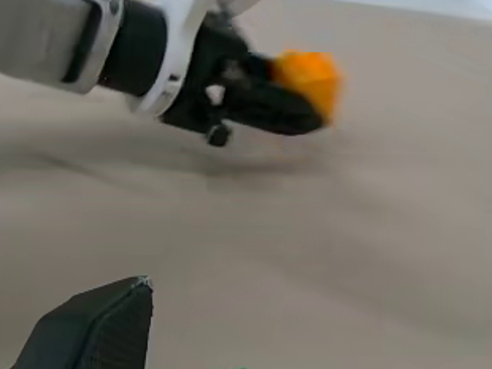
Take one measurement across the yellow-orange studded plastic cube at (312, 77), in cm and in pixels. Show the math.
Physical size ~ 4.1 cm
Opposite edges: (284, 54), (337, 97)
Apparent size = sqrt((337 - 284)**2 + (97 - 54)**2) = 68 px
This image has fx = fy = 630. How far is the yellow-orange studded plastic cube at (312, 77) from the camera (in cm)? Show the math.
Depth = focal length * physical size / apparent size = 630 * 4.1 / 68 = 38.0 cm
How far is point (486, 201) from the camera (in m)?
0.42
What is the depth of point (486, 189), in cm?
43.6
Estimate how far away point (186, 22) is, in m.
0.31
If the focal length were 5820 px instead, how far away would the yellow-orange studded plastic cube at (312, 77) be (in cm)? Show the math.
Depth = focal length * physical size / apparent size = 5820 * 4.1 / 68 = 350.9 cm
